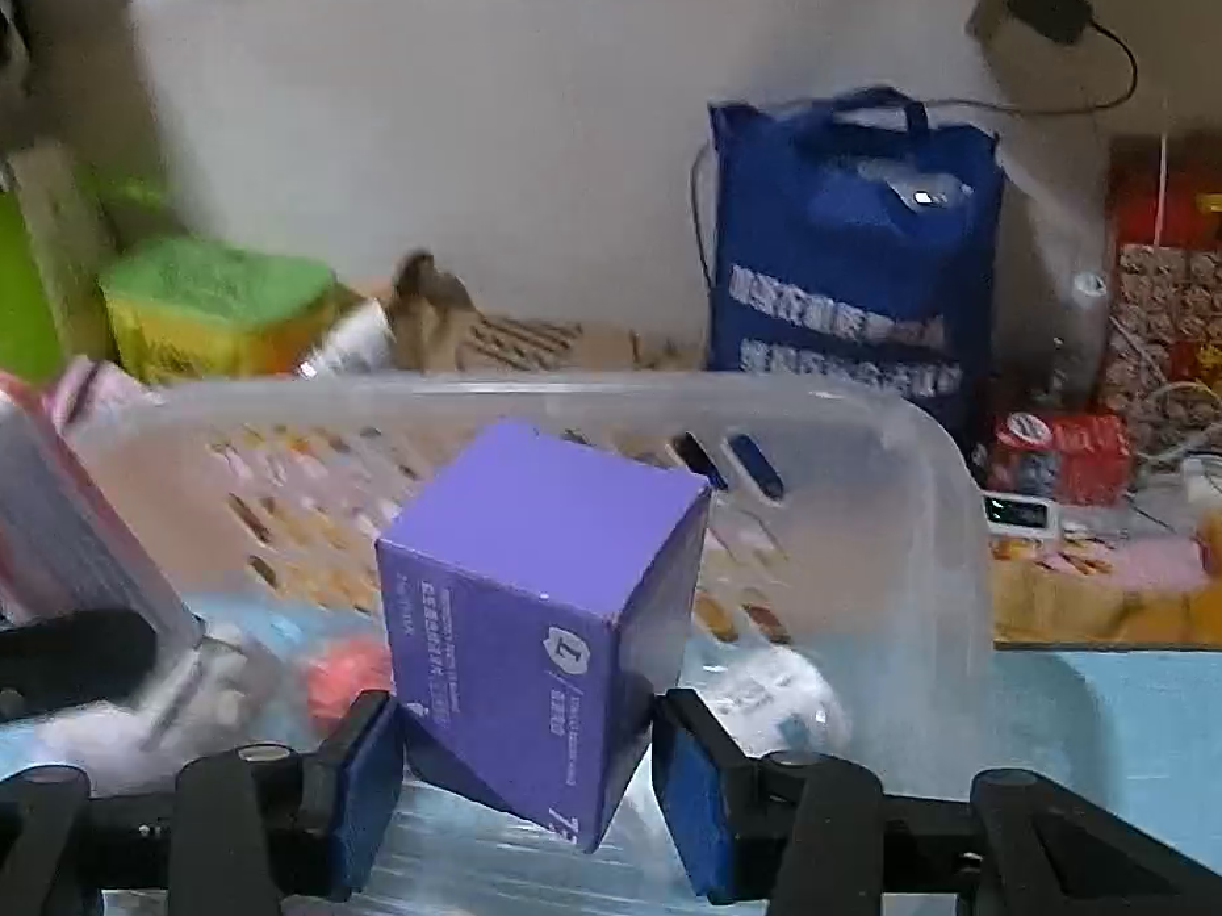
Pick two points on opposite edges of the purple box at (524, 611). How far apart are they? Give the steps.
Actual size: about 5.3 cm
Edge pixels: (448, 790), (595, 448)
Size in pixels = sqrt((595 - 448)^2 + (790 - 448)^2) = 372 px
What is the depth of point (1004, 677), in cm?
30.4
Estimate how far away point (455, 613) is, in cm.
12.0
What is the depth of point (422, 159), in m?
0.992
